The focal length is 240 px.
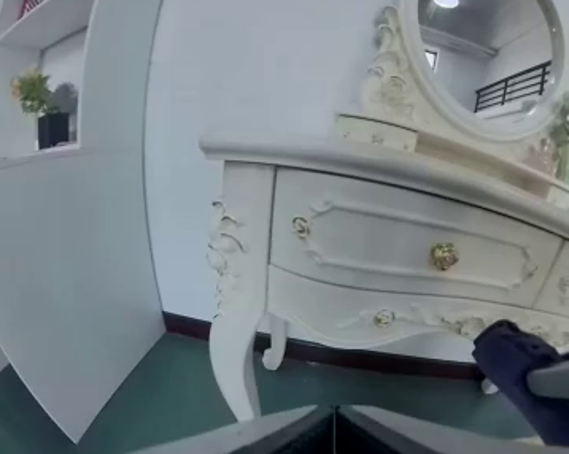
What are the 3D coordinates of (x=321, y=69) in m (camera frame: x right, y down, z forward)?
(0.084, -0.427, 0.608)

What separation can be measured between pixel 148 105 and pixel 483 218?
3.113 feet

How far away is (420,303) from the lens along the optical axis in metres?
0.26

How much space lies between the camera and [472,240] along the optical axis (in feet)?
0.76

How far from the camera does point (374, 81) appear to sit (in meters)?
0.56

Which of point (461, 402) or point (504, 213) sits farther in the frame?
point (461, 402)

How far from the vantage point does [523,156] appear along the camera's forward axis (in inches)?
18.78

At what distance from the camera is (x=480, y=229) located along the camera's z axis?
228 millimetres

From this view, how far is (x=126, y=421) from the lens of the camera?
0.54 m

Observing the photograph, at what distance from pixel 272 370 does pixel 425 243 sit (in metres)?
0.80

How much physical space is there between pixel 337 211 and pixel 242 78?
2.019 ft

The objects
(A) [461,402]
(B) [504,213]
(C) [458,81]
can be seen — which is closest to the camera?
(B) [504,213]

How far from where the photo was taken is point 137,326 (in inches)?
31.44

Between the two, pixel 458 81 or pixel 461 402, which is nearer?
pixel 458 81

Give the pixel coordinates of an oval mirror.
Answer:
(483, 30)

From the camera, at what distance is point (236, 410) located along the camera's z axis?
395 mm

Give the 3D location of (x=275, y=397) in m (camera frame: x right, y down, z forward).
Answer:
(-0.051, 0.574, 0.685)

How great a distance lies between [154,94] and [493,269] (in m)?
0.99
